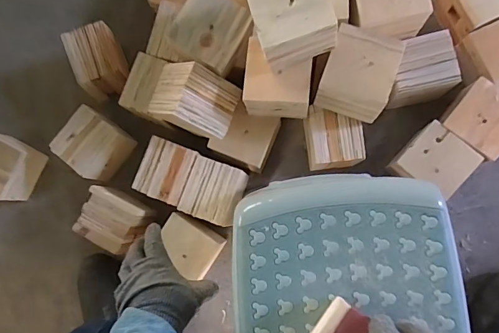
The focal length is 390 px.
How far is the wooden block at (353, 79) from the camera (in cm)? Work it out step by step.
Edges: (373, 33), (346, 116)
Actual size ≈ 12.3 cm
Size in pixels = √((373 − 346)² + (116 − 33)²) = 87 px
Depth = focal length × actual size / size in pixels = 390 × 12.3 / 87 = 55.1 cm
